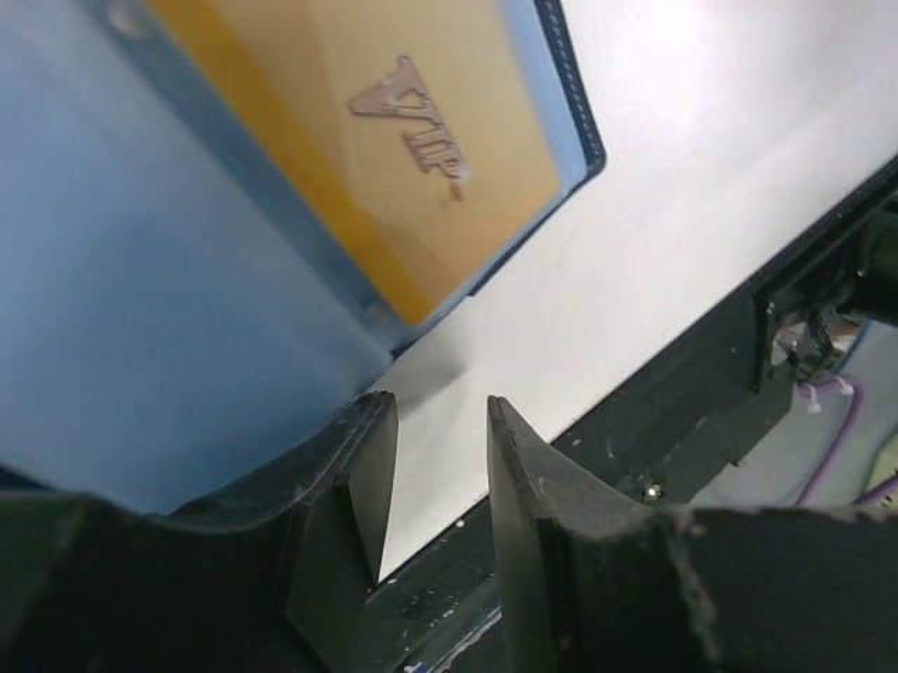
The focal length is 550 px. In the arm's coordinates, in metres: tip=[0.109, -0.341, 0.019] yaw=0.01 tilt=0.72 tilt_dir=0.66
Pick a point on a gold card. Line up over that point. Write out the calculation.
Gold card: pixel (390, 108)
Going straight down, the gripper lands at: (419, 385)
Gap right in the image: about -0.010 m
Gap up in the image: about 0.074 m
Image right, in the arm's axes = (cos(yaw), sin(yaw)) = (cos(0.01), sin(0.01)) = (1.000, 0.010)
Image up, in the arm's axes = (-sin(yaw), cos(yaw)) = (-0.010, 1.000)
Move = gap right * image right + gap up * image up = -0.010 * (1.000, 0.010) + 0.074 * (-0.010, 1.000) = (-0.011, 0.074) m
Target = tip + move = (0.109, -0.341) + (-0.011, 0.074) = (0.098, -0.267) m
Length of the move = sqrt((-0.011)^2 + 0.074^2) = 0.075 m
Lined up before the move (within 0.02 m)? 0.075 >= 0.02, so no
